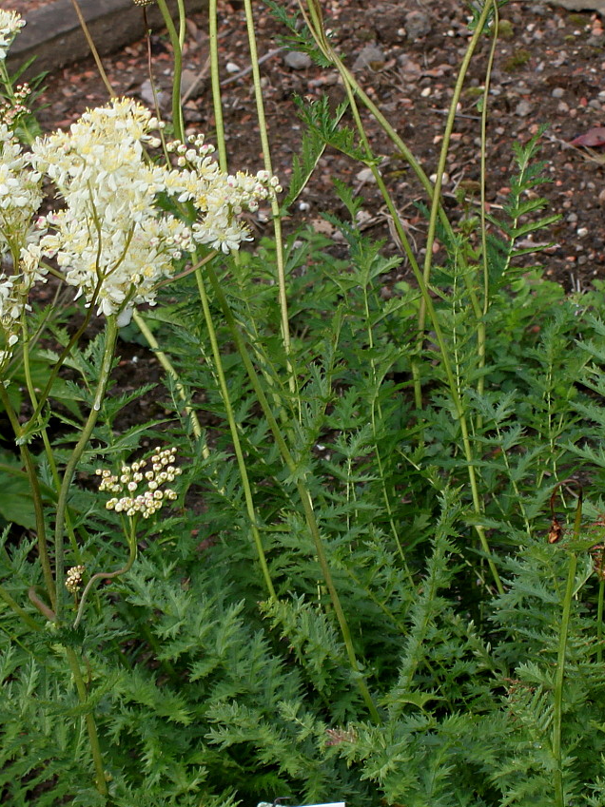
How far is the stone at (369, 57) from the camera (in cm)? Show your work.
Endpoints: (355, 58), (385, 58)
Real size ≈ 14.6 cm
Size in pixels = 385 - 355 = 30 px
Focal length ≈ 910 px
Depth = focal length * real size / size in pixels = 910 * 14.6 / 30 = 442.9 cm
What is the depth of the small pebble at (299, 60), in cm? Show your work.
Endpoints: (282, 59), (312, 62)
Real size ≈ 14.7 cm
Size in pixels = sqrt((312 - 282)^2 + (62 - 59)^2) = 30 px
Depth = focal length * real size / size in pixels = 910 * 14.7 / 30 = 445.9 cm
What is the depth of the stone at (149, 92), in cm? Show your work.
Endpoints: (140, 85), (168, 105)
Real size ≈ 16.0 cm
Size in pixels = sqrt((168 - 140)^2 + (105 - 85)^2) = 34 px
Depth = focal length * real size / size in pixels = 910 * 16.0 / 34 = 428.2 cm
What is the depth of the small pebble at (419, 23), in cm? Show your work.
Endpoints: (415, 10), (415, 41)
Real size ≈ 15.3 cm
Size in pixels = 41 - 10 = 31 px
Depth = focal length * real size / size in pixels = 910 * 15.3 / 31 = 449.1 cm
